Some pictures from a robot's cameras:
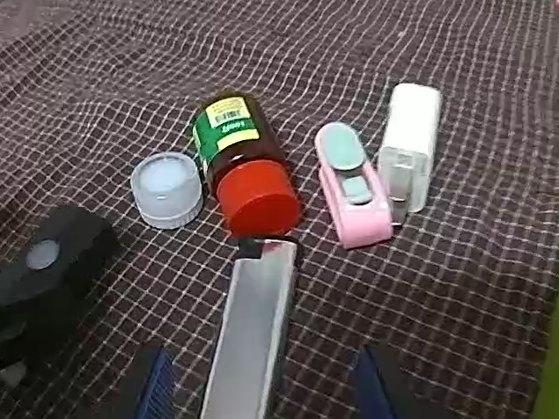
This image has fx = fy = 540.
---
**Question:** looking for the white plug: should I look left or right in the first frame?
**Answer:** right

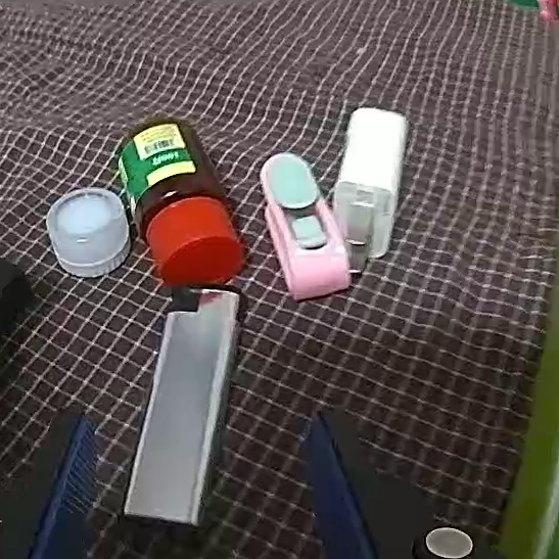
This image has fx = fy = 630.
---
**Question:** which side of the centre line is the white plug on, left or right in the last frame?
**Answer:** right

